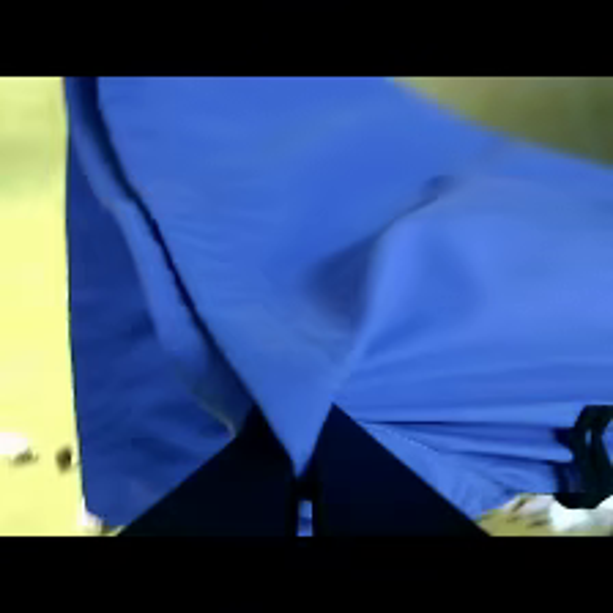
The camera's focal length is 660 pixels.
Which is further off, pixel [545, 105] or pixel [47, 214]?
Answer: Looks like pixel [545, 105].
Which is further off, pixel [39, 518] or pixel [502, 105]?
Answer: Looks like pixel [502, 105].
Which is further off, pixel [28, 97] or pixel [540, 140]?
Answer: Looks like pixel [540, 140].
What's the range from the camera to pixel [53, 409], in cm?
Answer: About 30.2 centimeters from the camera.
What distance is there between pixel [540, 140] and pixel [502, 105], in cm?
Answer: Roughly 3.6 centimeters.
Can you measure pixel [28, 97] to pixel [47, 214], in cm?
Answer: roughly 5.1 centimeters
